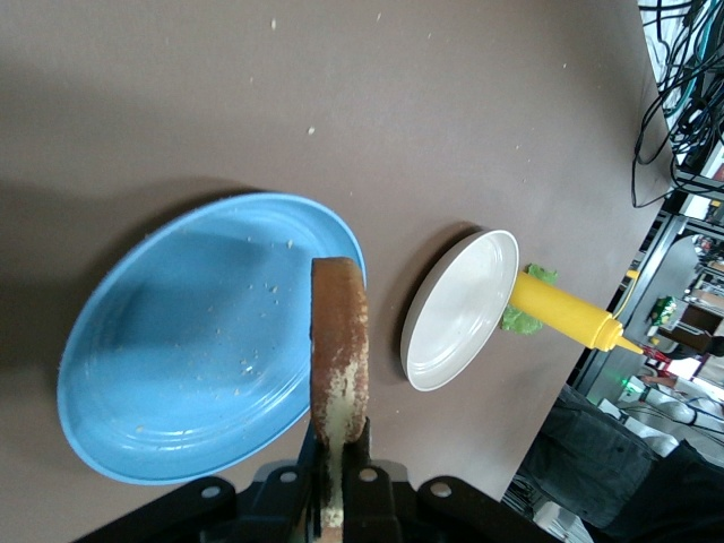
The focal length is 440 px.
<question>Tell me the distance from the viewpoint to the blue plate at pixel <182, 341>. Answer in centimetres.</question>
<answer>Estimated at 25.8cm.</answer>
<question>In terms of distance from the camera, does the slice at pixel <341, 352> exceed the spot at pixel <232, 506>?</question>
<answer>yes</answer>
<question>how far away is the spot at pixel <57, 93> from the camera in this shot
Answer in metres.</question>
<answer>Around 0.176m.</answer>
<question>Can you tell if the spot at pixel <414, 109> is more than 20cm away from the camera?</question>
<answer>yes</answer>
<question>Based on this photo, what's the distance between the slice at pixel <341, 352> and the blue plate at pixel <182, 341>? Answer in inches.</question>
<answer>Around 6.0in.</answer>
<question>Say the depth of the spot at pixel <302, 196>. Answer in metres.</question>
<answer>The spot at pixel <302, 196> sits about 0.288m away.</answer>
